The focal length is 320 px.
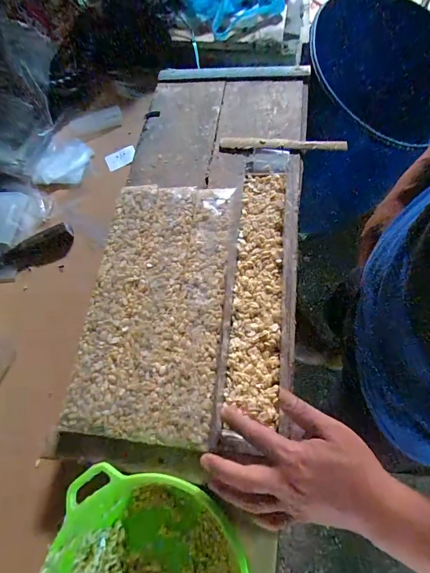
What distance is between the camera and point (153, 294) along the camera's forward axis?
44.5 centimetres

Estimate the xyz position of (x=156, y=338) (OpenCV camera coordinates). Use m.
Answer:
(-0.076, 0.068, 0.419)

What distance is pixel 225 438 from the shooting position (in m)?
0.361

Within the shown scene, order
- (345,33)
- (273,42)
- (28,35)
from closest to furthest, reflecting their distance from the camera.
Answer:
(28,35) < (273,42) < (345,33)

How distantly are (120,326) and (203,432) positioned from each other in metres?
0.174

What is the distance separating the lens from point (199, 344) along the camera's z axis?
0.408 metres

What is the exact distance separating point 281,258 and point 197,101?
1.334ft

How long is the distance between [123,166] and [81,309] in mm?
309

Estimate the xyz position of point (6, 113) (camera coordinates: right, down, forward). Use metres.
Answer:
(-0.429, -0.357, 0.660)

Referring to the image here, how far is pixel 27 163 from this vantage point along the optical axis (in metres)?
0.672

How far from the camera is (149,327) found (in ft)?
1.402

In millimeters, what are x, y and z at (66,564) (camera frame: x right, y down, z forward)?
(-163, 305, 351)

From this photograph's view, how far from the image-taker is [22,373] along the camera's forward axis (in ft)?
1.667

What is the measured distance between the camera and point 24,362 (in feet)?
1.685

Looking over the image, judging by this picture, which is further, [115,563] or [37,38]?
[37,38]

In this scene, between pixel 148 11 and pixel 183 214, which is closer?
pixel 183 214

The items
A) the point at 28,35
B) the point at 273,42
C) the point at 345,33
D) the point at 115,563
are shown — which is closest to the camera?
the point at 115,563

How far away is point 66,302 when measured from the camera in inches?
22.14

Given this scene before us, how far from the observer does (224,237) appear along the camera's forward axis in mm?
468

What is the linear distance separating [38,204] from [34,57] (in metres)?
0.302

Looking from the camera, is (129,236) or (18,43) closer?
(129,236)

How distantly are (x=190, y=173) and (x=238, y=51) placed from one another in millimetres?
370

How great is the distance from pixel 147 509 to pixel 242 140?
59.1cm
